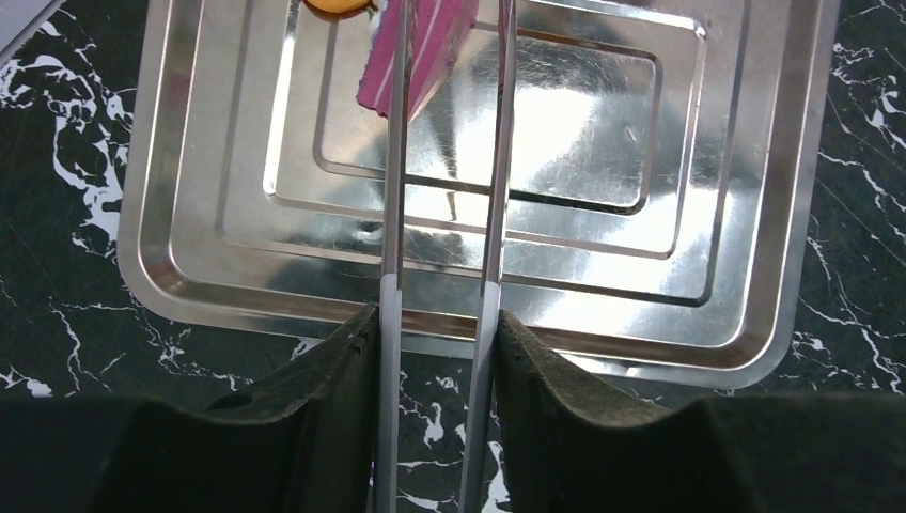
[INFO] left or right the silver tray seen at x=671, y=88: right
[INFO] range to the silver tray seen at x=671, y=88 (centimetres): 25
